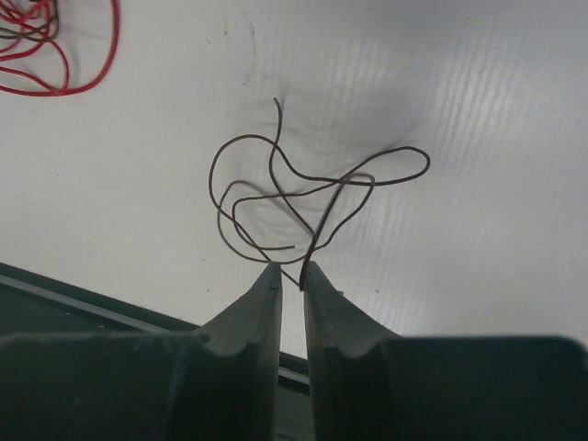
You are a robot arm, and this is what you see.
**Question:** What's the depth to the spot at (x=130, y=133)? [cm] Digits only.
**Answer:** 25.4

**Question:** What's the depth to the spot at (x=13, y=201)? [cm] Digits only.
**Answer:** 31.6

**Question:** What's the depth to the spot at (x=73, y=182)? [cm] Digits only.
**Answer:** 28.7

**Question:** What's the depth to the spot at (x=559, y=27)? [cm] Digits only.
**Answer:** 16.5

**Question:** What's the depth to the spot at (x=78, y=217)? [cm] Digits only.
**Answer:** 30.2

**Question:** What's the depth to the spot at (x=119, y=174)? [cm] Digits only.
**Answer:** 27.1

